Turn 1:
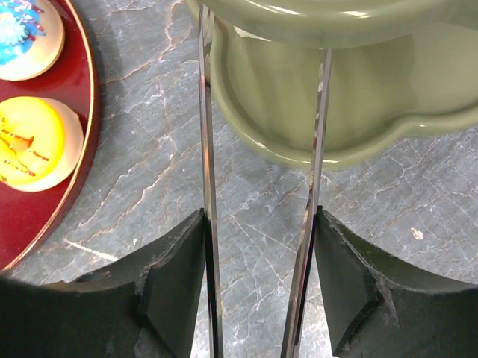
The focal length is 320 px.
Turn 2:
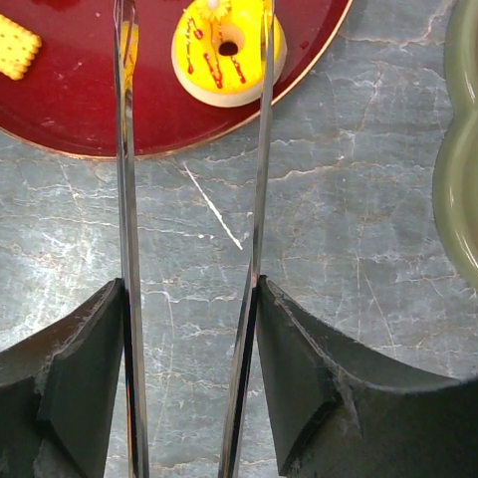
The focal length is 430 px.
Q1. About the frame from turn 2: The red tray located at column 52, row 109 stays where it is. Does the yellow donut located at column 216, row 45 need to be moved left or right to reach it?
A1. left

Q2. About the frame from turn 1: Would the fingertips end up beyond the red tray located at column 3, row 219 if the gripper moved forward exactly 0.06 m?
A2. yep

